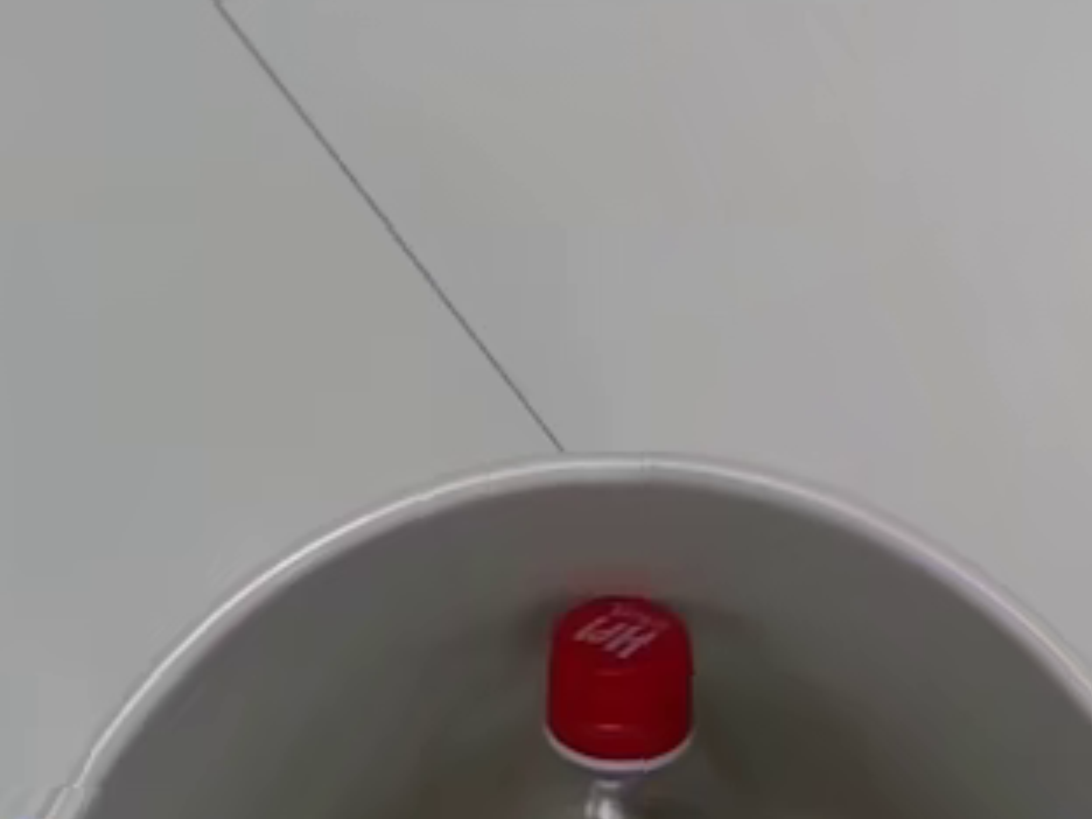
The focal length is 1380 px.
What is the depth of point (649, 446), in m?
0.50
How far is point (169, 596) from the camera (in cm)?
49.7
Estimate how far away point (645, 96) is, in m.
0.56
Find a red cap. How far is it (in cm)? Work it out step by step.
Pixel: (607, 680)
Opposite edges: (619, 600), (619, 761)
Size in pixels = 761 − 600 = 161 px
True size ≈ 3.4 cm
Distance = focal length × true size / size in pixels = 1380 × 3.4 / 161 = 29.1 cm
